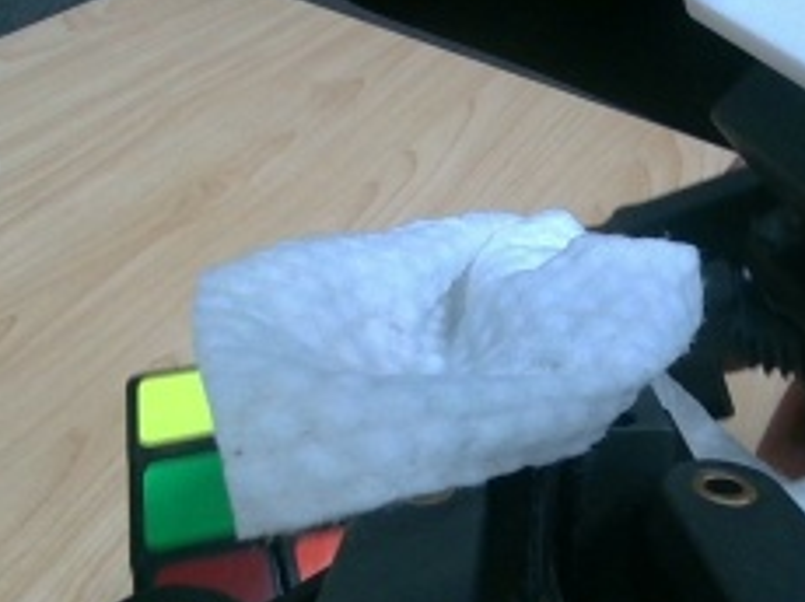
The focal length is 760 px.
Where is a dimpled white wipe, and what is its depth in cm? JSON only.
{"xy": [428, 351], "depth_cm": 9.1}
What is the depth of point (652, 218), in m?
0.159
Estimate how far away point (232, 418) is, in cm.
7.7
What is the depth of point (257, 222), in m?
0.335
